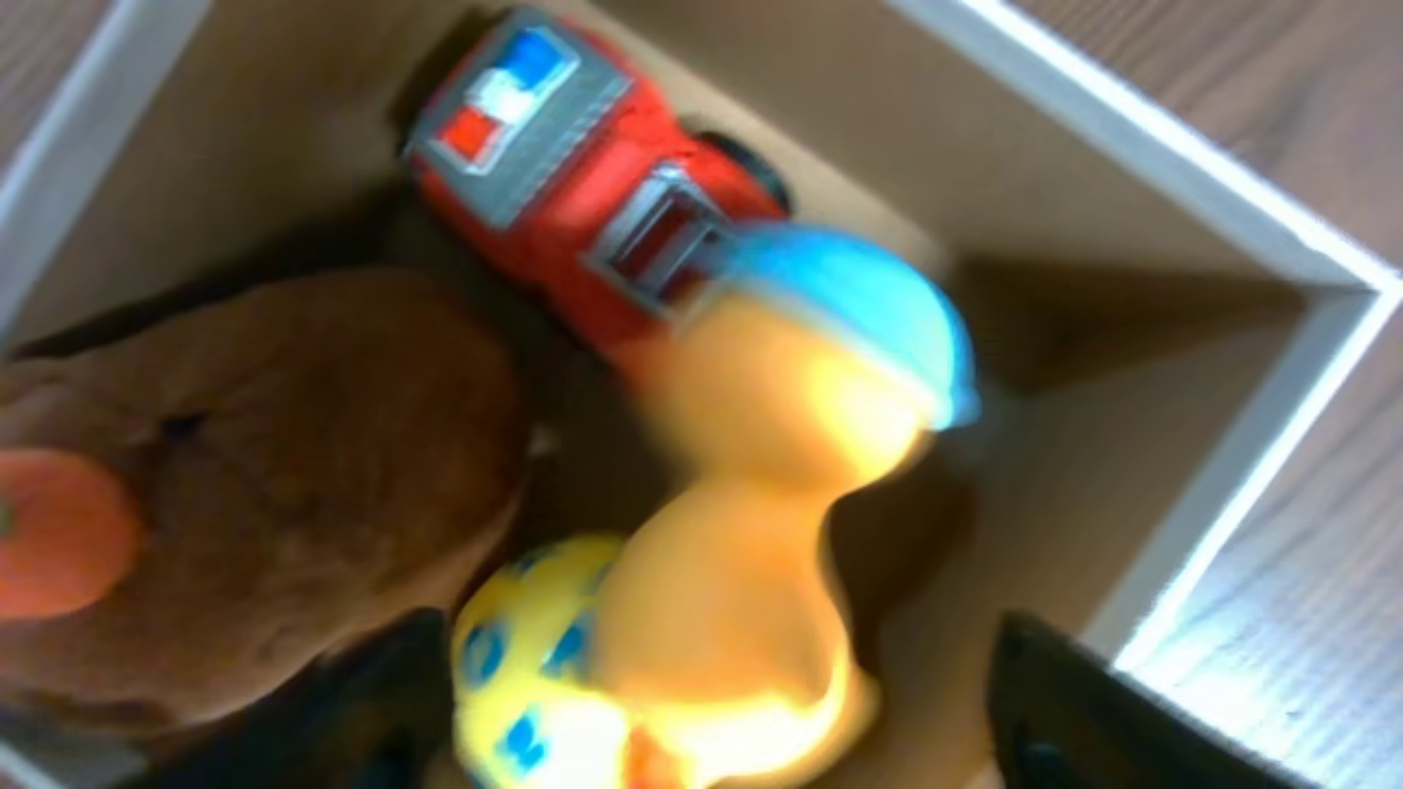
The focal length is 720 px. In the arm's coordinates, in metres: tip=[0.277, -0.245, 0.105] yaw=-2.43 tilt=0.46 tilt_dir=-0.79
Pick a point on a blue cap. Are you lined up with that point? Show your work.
Blue cap: pixel (829, 275)
Spot straight below the gripper: (703, 615)
Offset right in the picture ~ 0.021 m
Offset up in the picture ~ 0.055 m
Picture right, in the arm's axes = (cos(yaw), sin(yaw)) = (cos(-2.43), sin(-2.43)) = (-0.757, -0.653)
Picture up, in the arm's axes = (-sin(yaw), cos(yaw)) = (0.653, -0.757)
Move = offset right * picture right + offset up * picture up = 0.021 * (-0.757, -0.653) + 0.055 * (0.653, -0.757) = (0.020, -0.055) m
New position = tip + move = (0.277, -0.245) + (0.020, -0.055) = (0.297, -0.300) m
Length of the move = sqrt(0.020**2 + (-0.055)**2) = 0.059 m
Lined up (within 0.02 m)? 0.059 >= 0.02, so no
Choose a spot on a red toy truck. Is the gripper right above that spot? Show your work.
Red toy truck: pixel (592, 196)
Spot straight below the gripper: (703, 615)
Offset right in the picture ~ -0.025 m
Offset up in the picture ~ 0.076 m
Picture right, in the arm's axes = (cos(yaw), sin(yaw)) = (cos(-2.43), sin(-2.43)) = (-0.757, -0.653)
Picture up, in the arm's axes = (-sin(yaw), cos(yaw)) = (0.653, -0.757)
Move = offset right * picture right + offset up * picture up = -0.025 * (-0.757, -0.653) + 0.076 * (0.653, -0.757) = (0.069, -0.041) m
New position = tip + move = (0.277, -0.245) + (0.069, -0.041) = (0.346, -0.286) m
Length of the move = sqrt(0.069**2 + (-0.041)**2) = 0.080 m
Lined up (within 0.02 m)? 0.080 >= 0.02, so no
